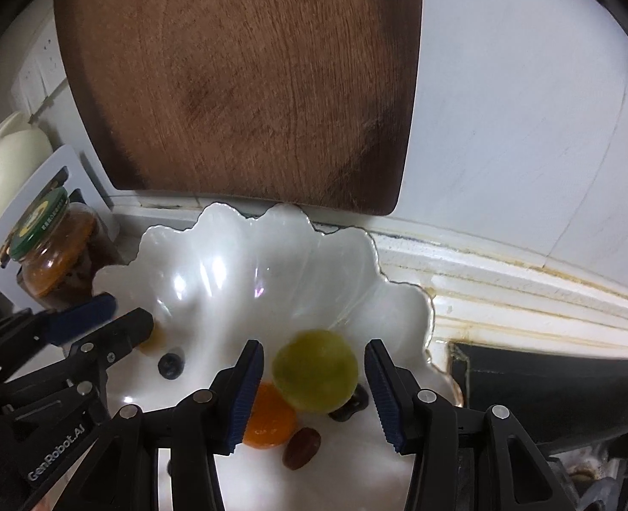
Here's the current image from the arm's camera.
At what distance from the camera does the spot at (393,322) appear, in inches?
approx. 6.3 inches
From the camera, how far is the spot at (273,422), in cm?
approx. 13.2 centimeters
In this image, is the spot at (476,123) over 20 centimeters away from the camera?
nope
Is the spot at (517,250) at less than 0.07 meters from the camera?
nope
